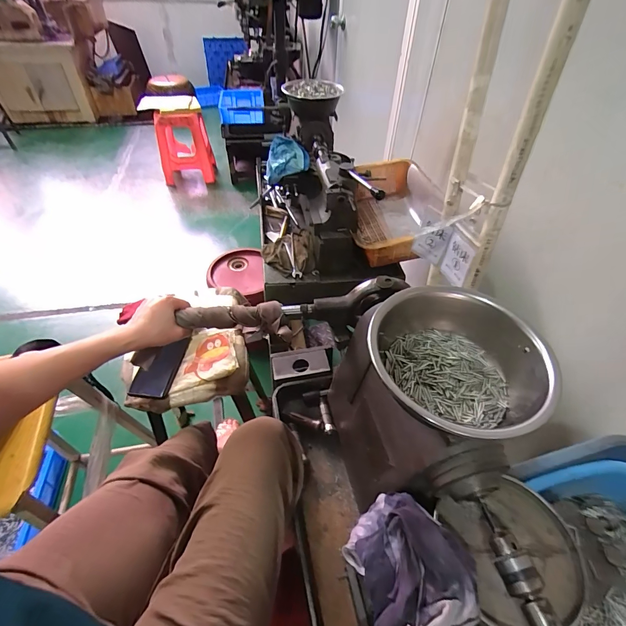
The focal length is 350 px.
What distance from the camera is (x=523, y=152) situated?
442 millimetres

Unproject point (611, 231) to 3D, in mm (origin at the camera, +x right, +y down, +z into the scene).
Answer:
(574, -157, 669)

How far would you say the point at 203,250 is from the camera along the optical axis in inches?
102.23

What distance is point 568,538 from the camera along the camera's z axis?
38.5 cm

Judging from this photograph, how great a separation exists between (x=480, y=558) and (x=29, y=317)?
6.842 feet

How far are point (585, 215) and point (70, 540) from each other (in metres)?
1.001

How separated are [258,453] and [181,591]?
16.2cm

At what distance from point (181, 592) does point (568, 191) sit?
91.5 cm

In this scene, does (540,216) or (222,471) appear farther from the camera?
(540,216)

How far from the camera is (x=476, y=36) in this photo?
111.9 cm

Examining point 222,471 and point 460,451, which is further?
point 222,471

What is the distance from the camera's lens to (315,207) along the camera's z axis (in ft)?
2.985

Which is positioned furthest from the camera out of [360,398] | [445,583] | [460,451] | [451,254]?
[451,254]

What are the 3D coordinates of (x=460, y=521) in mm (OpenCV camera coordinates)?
(167, 237, 396)

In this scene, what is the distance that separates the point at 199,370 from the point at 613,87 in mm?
901

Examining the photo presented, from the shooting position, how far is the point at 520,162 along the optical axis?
45.3cm

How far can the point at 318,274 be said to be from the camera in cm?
91.7

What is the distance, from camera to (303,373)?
0.695 meters

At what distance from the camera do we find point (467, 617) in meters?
0.289

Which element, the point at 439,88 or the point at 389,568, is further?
the point at 439,88

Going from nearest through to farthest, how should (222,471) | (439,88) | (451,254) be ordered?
(222,471) → (451,254) → (439,88)

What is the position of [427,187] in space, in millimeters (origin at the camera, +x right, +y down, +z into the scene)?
(345, -379, 1053)

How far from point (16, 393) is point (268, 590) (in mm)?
348
